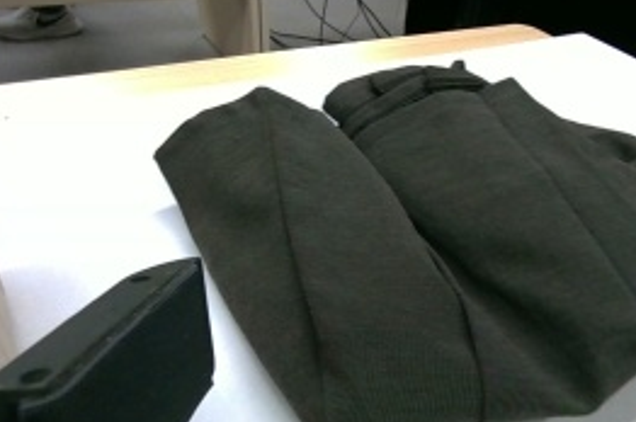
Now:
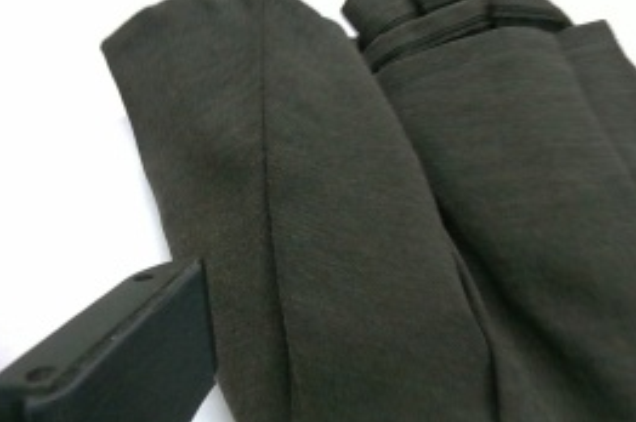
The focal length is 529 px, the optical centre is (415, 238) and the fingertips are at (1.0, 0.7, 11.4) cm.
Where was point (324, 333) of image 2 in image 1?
[337, 303]
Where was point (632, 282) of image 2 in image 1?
[558, 240]
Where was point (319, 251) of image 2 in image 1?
[326, 252]
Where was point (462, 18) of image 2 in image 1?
[408, 92]
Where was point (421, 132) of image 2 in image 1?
[389, 171]
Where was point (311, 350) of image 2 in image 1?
[329, 315]
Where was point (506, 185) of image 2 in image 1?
[455, 193]
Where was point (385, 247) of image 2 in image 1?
[373, 243]
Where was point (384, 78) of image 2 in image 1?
[359, 141]
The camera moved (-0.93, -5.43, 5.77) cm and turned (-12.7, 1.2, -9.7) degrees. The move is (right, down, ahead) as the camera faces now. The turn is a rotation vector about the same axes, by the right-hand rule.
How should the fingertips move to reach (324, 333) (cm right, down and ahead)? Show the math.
In image 1: (337, 303)
Lens distortion: small
Without the rotation = (337, 303) rotated by (12.7, -1.2, 9.7) degrees = (326, 171)
Disparity in y = 171 - 333 = -162 px
Pixels from centre = 171 - 238 = -67 px
Depth = (focal length * move down - pixels from centre * move ahead) / disparity = (529 * (-5.43) - (-67) * 5.77) / (-162) = (-2872.47 - (-386.59)) / (-162) = -2485.88 / (-162) = 15.3 cm
Right of the camera = (x - centre x) * depth / focal length = (324 - 415) * 15.3 / 529 = -2.6 cm
Down from the camera = (y - centre y) * depth / focal length = (333 - 238) * 15.3 / 529 = 2.7 cm
From the fingertips = (right, down, depth) - fingertips = (-2.6, 2.7, 15.3) - (1.0, 0.7, 11.4) = (-3.6, 2.0, 3.9) cm
Would closing now pinch that exact spot? no
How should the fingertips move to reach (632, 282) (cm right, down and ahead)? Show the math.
In image 1: (558, 240)
Lens distortion: small
Without the rotation = (558, 240) rotated by (12.7, -1.2, 9.7) degrees = (556, 146)
Disparity in y = 146 - 282 = -136 px
Pixels from centre = 146 - 238 = -92 px
Depth = (focal length * move down - pixels from centre * move ahead) / disparity = (529 * (-5.43) - (-92) * 5.77) / (-136) = (-2872.47 - (-530.84)) / (-136) = -2341.63 / (-136) = 17.2 cm
Right of the camera = (x - centre x) * depth / focal length = (632 - 415) * 17.2 / 529 = 7.1 cm
Down from the camera = (y - centre y) * depth / focal length = (282 - 238) * 17.2 / 529 = 1.4 cm
From the fingertips = (right, down, depth) - fingertips = (7.1, 1.4, 17.2) - (1.0, 0.7, 11.4) = (6.1, 0.7, 5.8) cm
Would closing now pinch that exact spot? no
